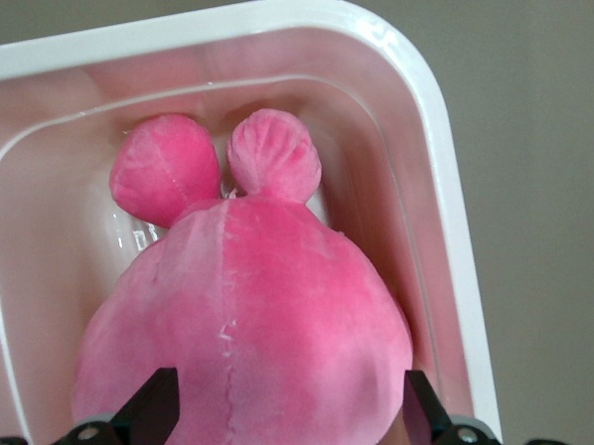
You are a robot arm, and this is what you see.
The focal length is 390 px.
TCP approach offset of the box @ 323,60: 30 mm
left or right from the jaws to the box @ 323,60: right
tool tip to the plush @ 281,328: 24 mm
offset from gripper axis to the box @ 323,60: right by 12 mm, up by 141 mm
